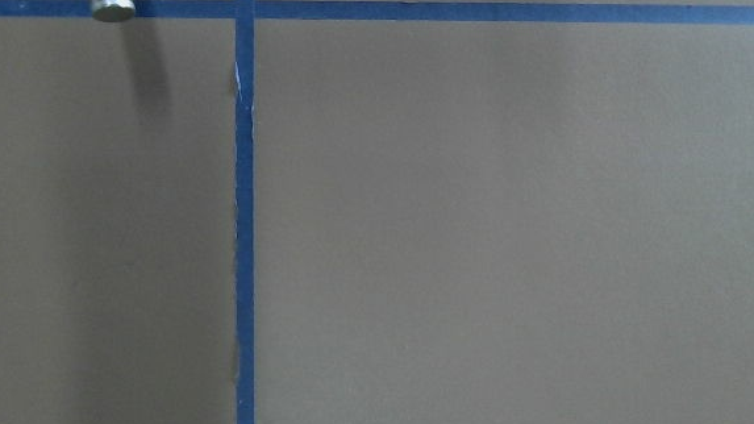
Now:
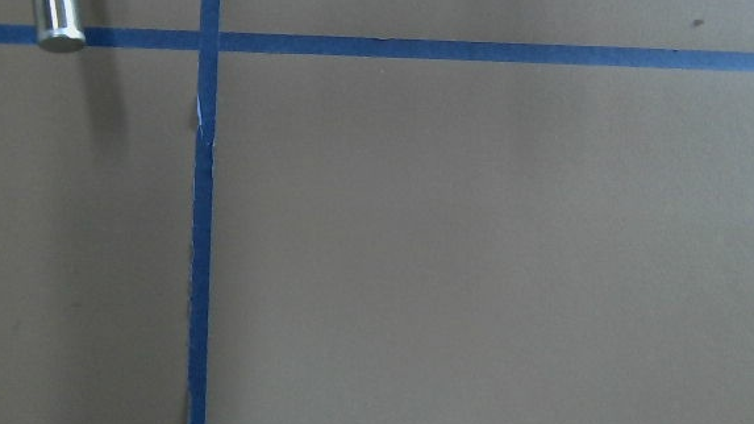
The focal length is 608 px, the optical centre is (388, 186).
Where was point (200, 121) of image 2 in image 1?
[239, 86]
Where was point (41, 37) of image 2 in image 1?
[94, 7]
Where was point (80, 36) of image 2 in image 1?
[131, 5]
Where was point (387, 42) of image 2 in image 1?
[414, 6]
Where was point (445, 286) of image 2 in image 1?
[475, 236]
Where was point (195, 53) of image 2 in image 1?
[231, 21]
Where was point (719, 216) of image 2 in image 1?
[733, 164]
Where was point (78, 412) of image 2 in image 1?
[135, 363]
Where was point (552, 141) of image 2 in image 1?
[573, 96]
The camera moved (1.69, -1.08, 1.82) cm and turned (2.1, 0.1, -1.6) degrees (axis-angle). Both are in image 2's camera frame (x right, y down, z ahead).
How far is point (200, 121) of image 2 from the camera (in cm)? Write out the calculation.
Same point in image 1: (239, 86)
Lens distortion: small
With the camera's turn undone = (239, 86) rotated by (-2.1, -0.1, 1.6) degrees = (241, 105)
Parallax in x = 241 − 200 = 41 px
Pixels from centre = 241 − 388 = -147 px
Depth = (focal length × move right − pixels from centre × move ahead) / parallax = (608 × 1.69 − (-147) × 1.82) / 41 = (1027.52 − (-267.54)) / 41 = 1295.06 / 41 = 31.6 cm
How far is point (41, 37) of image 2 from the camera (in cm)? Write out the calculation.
Same point in image 1: (94, 7)
Lens distortion: small
With the camera's turn undone = (94, 7) rotated by (-2.1, -0.1, 1.6) degrees = (100, 23)
Parallax in x = 100 − 41 = 59 px
Pixels from centre = 100 − 388 = -288 px
Depth = (focal length × move right − pixels from centre × move ahead) / parallax = (608 × 1.69 − (-288) × 1.82) / 59 = (1027.52 − (-524.16)) / 59 = 1551.68 / 59 = 26.3 cm
